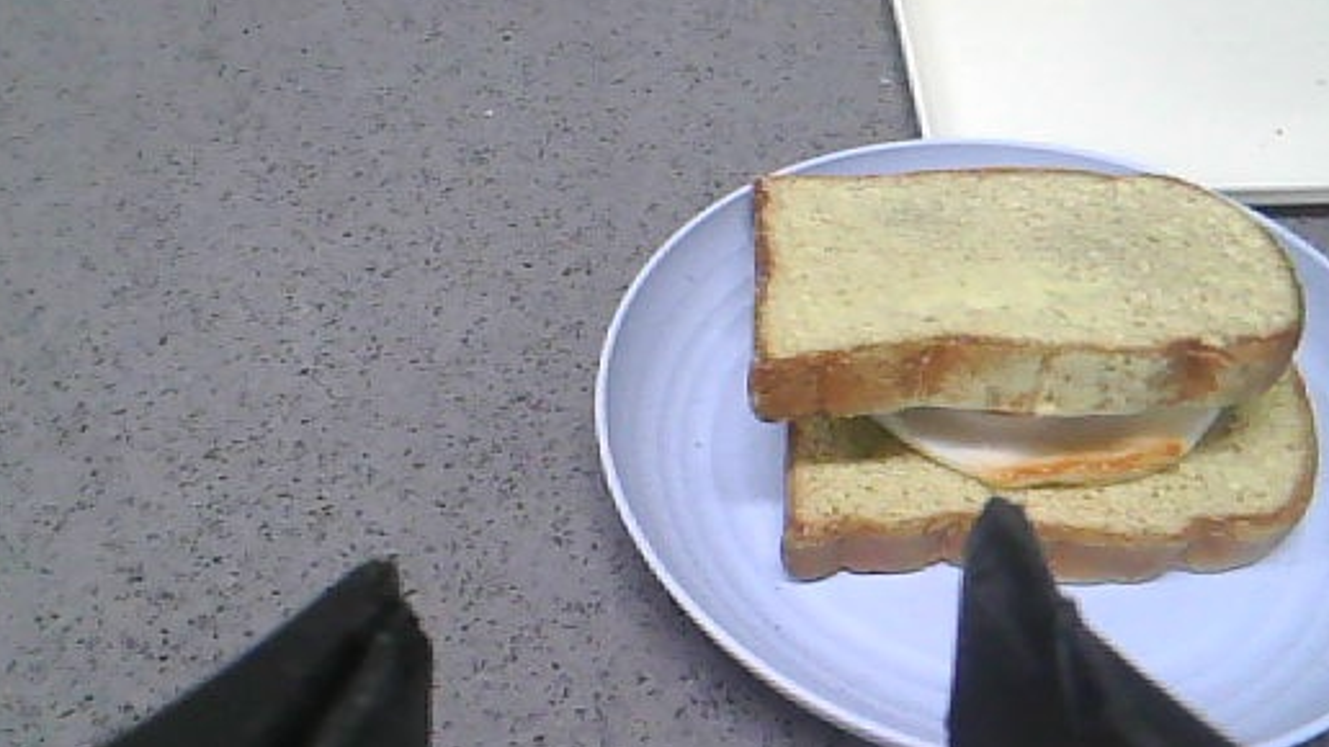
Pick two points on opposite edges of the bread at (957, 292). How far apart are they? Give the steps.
Physical span ≈ 14.0 cm
Opposite edges: (756, 296), (1297, 286)
Apparent span = sqrt((1297 - 756)^2 + (296 - 286)^2) = 541 px
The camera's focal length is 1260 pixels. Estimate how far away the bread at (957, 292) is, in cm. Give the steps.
Depth = focal length * physical span / apparent span = 1260 * 14.0 / 541 = 32.6 cm
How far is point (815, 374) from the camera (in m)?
0.31
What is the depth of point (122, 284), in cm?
42.1
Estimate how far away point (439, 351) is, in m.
0.40
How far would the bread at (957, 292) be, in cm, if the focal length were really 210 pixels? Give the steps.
Depth = focal length * physical span / apparent span = 210 * 14.0 / 541 = 5.4 cm
